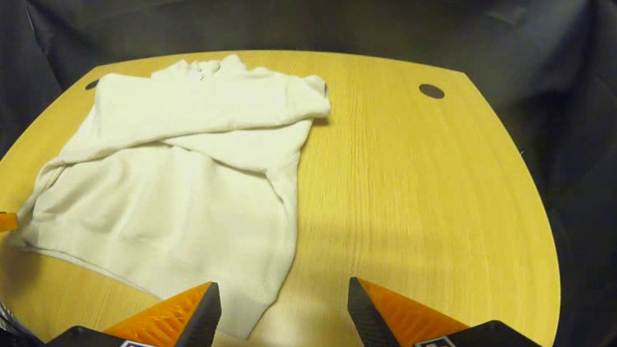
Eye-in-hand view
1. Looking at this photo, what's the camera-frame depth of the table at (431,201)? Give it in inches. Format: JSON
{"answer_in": 11.8}
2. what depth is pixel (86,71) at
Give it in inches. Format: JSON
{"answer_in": 25.4}
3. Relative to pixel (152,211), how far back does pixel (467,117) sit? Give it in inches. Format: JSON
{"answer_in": 6.2}
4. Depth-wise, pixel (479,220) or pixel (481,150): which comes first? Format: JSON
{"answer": "pixel (479,220)"}
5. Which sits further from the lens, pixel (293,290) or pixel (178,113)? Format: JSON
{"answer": "pixel (178,113)"}
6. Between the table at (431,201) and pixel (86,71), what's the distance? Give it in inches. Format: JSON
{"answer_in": 44.2}
